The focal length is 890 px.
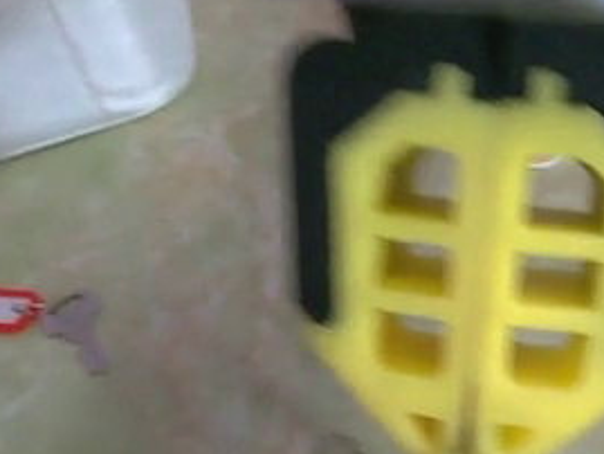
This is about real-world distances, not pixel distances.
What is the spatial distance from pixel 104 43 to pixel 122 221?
0.10 m

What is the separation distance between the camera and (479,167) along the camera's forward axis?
0.347 ft

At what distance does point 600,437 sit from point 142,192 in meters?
0.25

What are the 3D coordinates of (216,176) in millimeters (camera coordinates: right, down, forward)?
(-40, -24, 429)

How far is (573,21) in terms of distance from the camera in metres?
0.10

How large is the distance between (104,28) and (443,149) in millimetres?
375

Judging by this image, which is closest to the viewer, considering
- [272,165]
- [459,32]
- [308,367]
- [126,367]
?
[459,32]

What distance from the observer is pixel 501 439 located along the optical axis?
126mm

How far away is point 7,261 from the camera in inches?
16.69

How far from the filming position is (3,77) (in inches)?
17.98

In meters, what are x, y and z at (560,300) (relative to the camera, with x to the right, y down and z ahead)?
(0.034, 0.010, 0.114)

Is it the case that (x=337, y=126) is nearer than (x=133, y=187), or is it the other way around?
(x=337, y=126)

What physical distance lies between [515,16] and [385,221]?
31mm

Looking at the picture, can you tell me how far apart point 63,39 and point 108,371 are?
0.18 meters

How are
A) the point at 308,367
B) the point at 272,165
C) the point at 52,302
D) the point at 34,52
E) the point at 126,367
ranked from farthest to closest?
1. the point at 34,52
2. the point at 272,165
3. the point at 52,302
4. the point at 126,367
5. the point at 308,367

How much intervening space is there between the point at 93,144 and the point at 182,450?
215mm

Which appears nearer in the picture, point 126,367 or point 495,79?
point 495,79

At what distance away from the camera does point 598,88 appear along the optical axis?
0.319 feet

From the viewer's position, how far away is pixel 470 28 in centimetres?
9.9

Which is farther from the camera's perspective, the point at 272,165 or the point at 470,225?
the point at 272,165

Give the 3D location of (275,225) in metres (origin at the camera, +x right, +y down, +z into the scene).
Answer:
(-0.011, 0.000, 0.390)

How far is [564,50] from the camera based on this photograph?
0.10 meters

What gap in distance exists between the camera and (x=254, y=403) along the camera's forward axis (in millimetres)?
320
